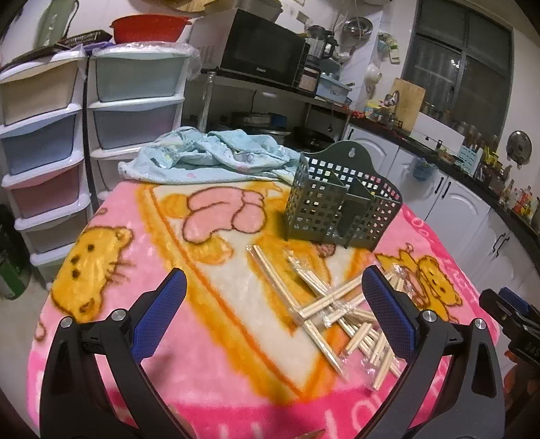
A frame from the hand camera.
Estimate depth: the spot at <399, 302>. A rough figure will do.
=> Around 7 centimetres
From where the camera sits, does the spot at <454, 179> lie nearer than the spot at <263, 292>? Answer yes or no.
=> No
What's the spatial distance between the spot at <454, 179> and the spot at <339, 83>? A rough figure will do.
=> Around 101 centimetres
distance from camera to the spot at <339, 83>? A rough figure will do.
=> Around 115 centimetres
